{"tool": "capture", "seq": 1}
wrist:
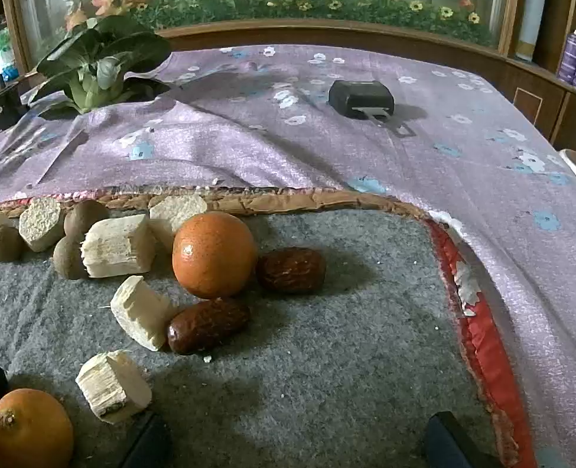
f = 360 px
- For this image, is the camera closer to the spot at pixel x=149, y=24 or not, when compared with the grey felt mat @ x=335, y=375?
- no
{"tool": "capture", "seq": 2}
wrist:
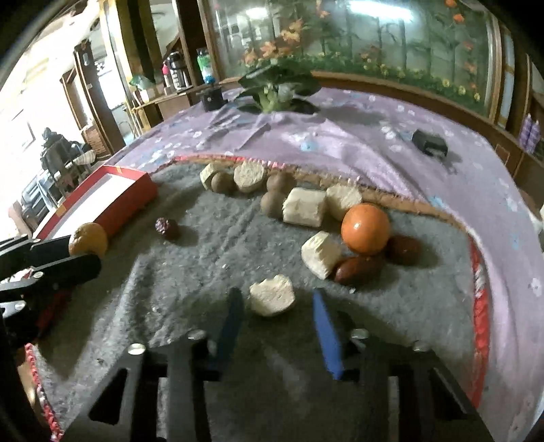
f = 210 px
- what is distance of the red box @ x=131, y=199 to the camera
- 18.6 centimeters
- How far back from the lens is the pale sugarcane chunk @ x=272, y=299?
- 11.4 centimeters
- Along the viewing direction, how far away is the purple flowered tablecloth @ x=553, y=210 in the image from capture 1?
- 21.1 centimeters
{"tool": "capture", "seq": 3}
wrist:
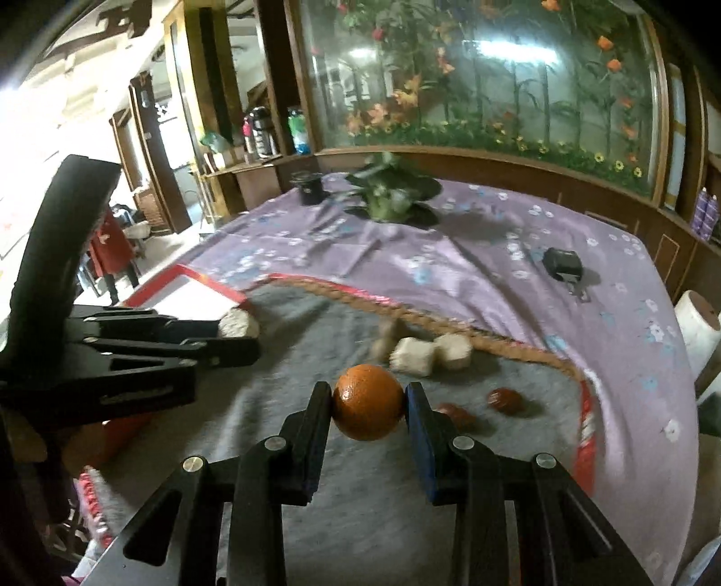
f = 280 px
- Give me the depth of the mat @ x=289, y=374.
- 23.4 centimeters
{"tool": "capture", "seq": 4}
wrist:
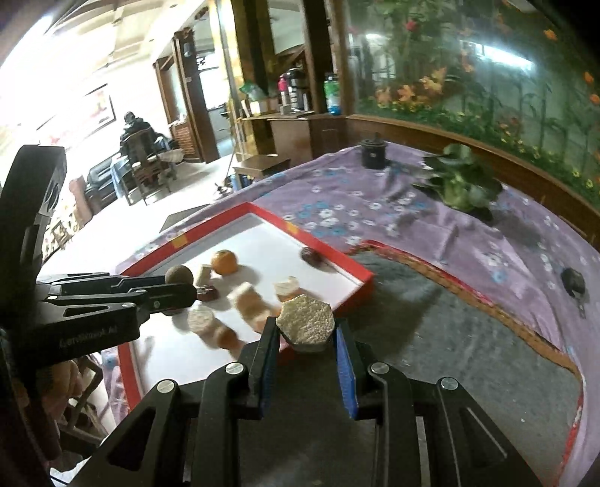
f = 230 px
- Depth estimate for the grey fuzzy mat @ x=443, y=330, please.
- 19.5 centimeters
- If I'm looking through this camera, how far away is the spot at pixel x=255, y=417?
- 6.4 centimeters
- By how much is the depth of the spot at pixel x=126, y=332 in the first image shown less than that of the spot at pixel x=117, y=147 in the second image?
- 249.2 centimeters
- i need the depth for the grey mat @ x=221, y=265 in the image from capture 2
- 14.9 centimeters
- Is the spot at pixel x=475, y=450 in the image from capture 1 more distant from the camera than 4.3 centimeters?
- yes
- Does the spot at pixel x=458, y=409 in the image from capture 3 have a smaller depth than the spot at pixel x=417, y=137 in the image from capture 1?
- yes
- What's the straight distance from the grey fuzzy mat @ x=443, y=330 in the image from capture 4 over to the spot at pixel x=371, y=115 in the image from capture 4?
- 143.3 centimeters
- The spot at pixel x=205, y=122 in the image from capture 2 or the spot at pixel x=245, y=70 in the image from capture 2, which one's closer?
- the spot at pixel x=205, y=122 in the image from capture 2
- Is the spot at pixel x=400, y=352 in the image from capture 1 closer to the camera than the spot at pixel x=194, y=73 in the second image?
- yes
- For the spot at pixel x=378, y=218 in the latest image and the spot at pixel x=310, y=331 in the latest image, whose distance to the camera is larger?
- the spot at pixel x=378, y=218 in the latest image
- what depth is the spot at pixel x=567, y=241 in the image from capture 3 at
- 35.5 centimeters
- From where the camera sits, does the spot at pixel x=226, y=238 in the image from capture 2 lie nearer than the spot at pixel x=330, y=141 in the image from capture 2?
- yes
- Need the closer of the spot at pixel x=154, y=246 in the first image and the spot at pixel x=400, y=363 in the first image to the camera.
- the spot at pixel x=400, y=363 in the first image
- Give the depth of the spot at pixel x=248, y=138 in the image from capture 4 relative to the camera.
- 194.8 centimeters
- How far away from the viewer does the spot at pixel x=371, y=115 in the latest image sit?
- 117.5 centimeters
